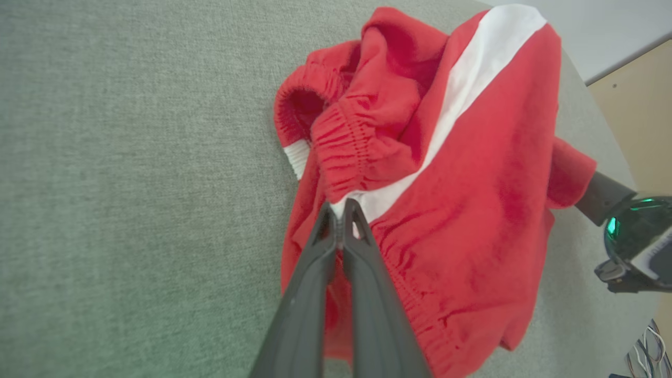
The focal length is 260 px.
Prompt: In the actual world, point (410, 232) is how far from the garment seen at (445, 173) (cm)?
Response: Approximately 4 centimetres.

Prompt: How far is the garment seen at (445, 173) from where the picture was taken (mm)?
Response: Maybe 141 millimetres.

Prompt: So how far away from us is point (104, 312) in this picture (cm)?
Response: I'd estimate 9 centimetres.

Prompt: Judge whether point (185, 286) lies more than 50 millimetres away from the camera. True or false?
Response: true

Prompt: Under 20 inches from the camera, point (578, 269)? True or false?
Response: true

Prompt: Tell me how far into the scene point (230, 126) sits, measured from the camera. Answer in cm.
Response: About 13 centimetres from the camera.

